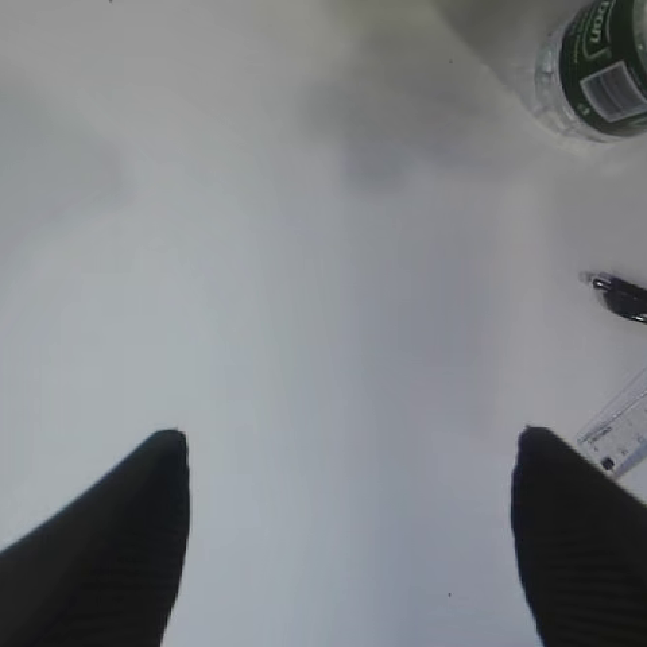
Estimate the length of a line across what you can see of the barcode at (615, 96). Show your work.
True span ~ 2.1 cm
Edges: (599, 72), (629, 117)
Span in the image = sqrt((629 - 599)**2 + (117 - 72)**2) = 54 px
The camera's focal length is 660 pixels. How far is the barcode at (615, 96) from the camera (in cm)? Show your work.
Depth = focal length * true span / span in the image = 660 * 2.1 / 54 = 25.7 cm
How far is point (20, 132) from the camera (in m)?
0.28
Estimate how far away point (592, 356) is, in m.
0.32
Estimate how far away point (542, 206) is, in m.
0.31
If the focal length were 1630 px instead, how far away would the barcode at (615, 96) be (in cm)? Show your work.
Depth = focal length * true span / span in the image = 1630 * 2.1 / 54 = 63.4 cm
